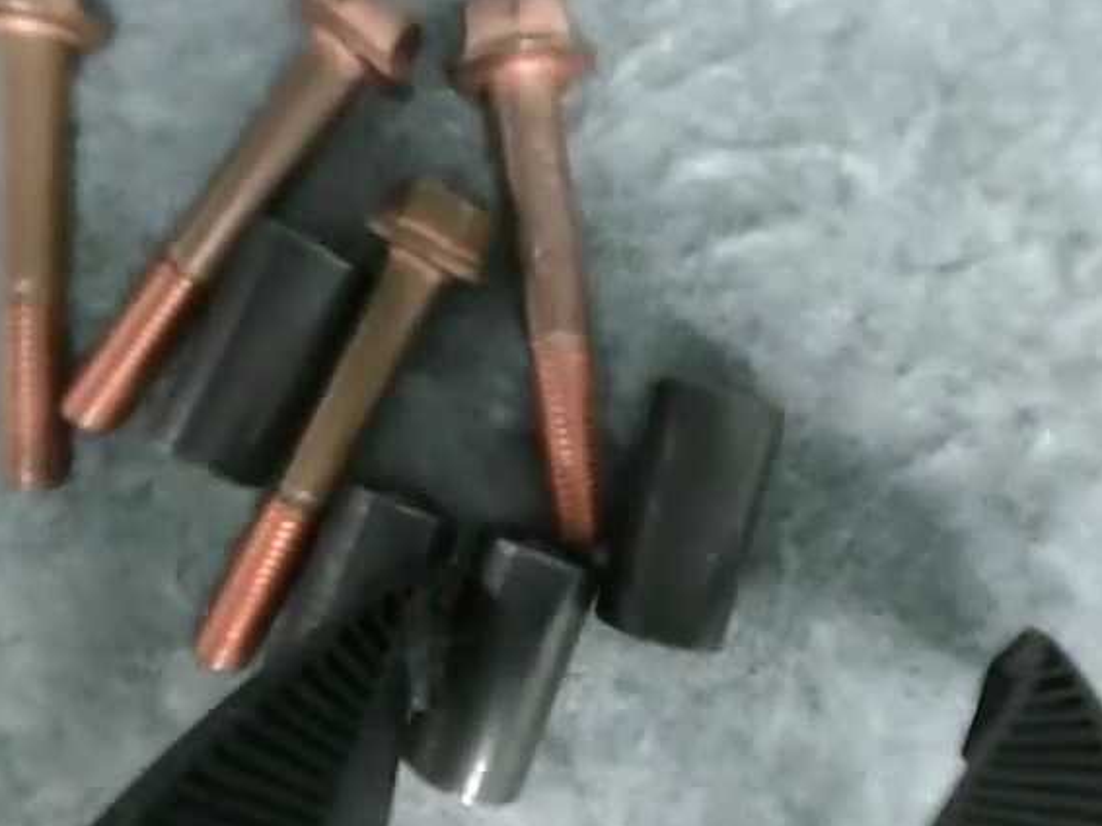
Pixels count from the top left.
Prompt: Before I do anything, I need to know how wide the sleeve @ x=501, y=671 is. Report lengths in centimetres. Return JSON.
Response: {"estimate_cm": 1.5}

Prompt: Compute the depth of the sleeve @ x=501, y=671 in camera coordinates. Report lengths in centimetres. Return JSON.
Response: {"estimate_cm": 11.5}

